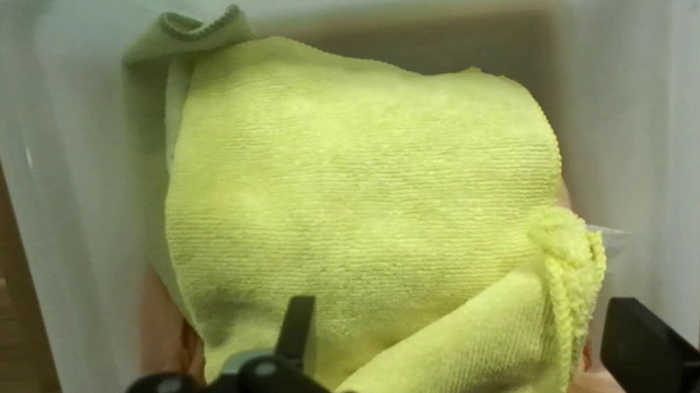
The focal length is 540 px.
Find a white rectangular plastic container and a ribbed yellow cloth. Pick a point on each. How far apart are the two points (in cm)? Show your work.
White rectangular plastic container: pixel (677, 122), depth ≈ 19.2 cm
Ribbed yellow cloth: pixel (365, 172), depth ≈ 21.6 cm
Difference in the image plane ≈ 11.2 cm
Depth difference = 21.6 - 19.2 = 2.4 cm
Straight-line distance = sqrt(difference in the image plane^2 + depth difference^2) = sqrt(11.2^2 + 2.4^2) = 11.5 cm
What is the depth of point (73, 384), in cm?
24.4
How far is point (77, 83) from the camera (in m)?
0.239
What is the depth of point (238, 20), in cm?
25.2
